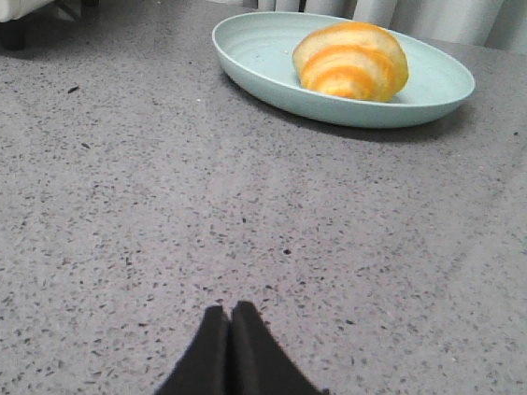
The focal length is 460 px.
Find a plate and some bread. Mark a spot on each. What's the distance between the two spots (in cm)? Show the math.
Plate: pixel (256, 42), depth: about 40.2 cm
Bread: pixel (349, 60), depth: about 30.6 cm
Offset in the image plane: about 7.5 cm
Depth offset = 40.2 - 30.6 = 9.6 cm
Straight-line distance = sqrt(offset in the image plane^2 + depth offset^2) = sqrt(7.5^2 + 9.6^2) = 12.2 cm
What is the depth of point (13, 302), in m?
0.164
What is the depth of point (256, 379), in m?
0.079
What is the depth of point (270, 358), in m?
0.086
